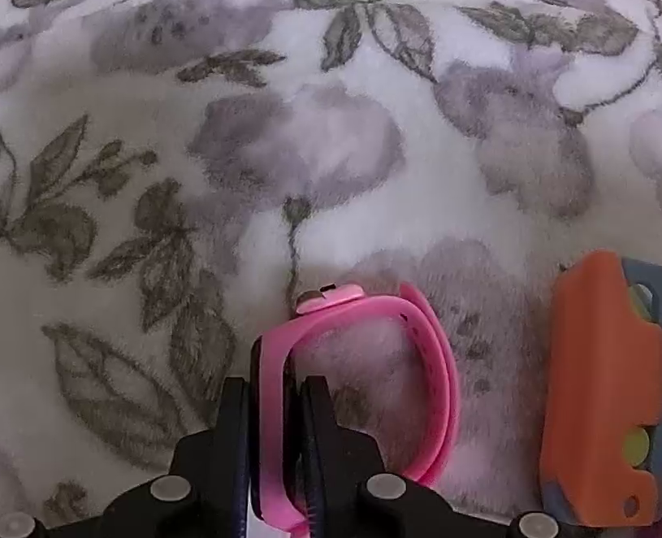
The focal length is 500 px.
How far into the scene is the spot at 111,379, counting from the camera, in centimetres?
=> Looking through the camera, the spot at 111,379 is about 12.6 cm away.
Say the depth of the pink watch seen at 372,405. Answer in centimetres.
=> In this image, the depth of the pink watch seen at 372,405 is roughly 12.5 cm.
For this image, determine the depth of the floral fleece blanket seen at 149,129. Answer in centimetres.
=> The camera is separated from the floral fleece blanket seen at 149,129 by 15.2 cm.
